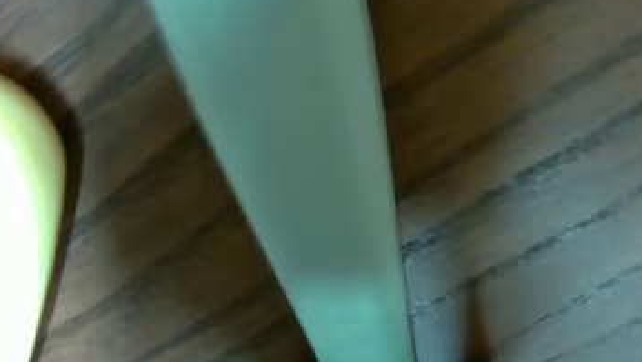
Question: Is point (408, 120) more than 16 cm from where the picture was taken? Write 1 for yes and 0 for no.
Answer: 0

Question: Tell me the distance from the viewpoint to point (479, 281). [centimeters]
Answer: 8.3 cm

Question: More than 17 cm between the camera and point (20, 321)? Write 1 for yes and 0 for no.
Answer: 0

